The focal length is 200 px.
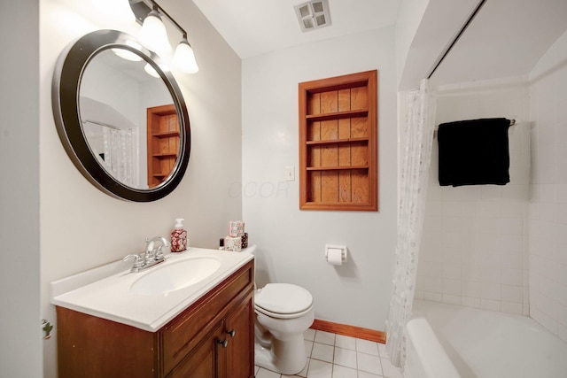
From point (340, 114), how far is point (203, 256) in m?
1.45

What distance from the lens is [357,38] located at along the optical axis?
157 cm

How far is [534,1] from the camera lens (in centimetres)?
82

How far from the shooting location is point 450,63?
118 cm

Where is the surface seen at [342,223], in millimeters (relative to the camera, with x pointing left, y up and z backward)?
(-483, -283, -1619)

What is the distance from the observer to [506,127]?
4.09ft

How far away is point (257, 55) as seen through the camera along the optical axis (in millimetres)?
1846

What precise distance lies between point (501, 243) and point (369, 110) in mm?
1281

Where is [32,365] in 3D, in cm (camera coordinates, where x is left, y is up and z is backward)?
(82, -57, -64)

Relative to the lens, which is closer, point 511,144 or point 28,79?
point 28,79

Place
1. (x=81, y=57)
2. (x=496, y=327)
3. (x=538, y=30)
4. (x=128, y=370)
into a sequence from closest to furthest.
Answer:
(x=128, y=370)
(x=81, y=57)
(x=538, y=30)
(x=496, y=327)

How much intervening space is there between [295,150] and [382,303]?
141 centimetres

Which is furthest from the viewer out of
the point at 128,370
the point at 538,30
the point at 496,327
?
the point at 496,327

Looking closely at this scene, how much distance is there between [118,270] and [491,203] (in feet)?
7.21

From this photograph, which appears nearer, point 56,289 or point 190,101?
point 56,289

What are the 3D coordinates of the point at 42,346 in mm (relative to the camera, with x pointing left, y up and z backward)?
(771, -504, -631)

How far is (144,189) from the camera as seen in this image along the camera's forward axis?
3.21ft

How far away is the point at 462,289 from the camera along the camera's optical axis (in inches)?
55.1

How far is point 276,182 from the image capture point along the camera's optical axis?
5.83 ft

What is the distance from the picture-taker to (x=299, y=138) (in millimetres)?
1702

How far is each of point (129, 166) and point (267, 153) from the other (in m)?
1.07

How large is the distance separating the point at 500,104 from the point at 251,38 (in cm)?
190
